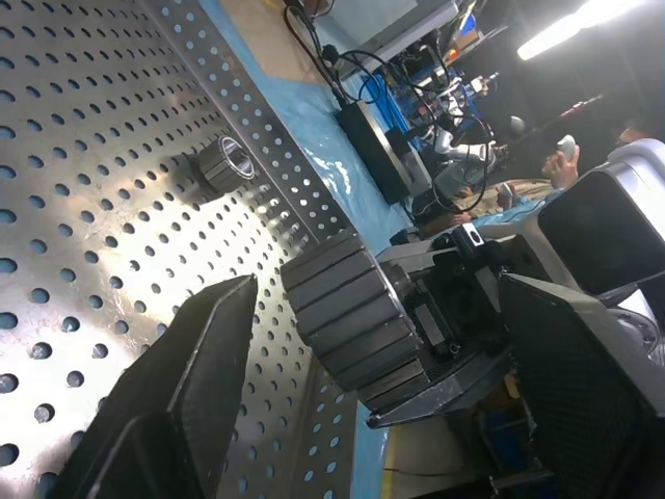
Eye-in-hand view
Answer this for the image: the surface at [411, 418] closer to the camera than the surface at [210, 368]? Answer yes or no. No
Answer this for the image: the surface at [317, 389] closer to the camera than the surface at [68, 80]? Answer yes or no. No
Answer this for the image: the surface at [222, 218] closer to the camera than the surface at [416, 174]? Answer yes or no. Yes
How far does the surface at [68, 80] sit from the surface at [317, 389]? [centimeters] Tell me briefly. 21.9 centimetres or so.
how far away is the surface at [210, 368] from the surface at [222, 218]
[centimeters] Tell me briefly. I get 20.9 centimetres.
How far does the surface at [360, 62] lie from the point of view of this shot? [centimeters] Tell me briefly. Approximately 78.8 centimetres.
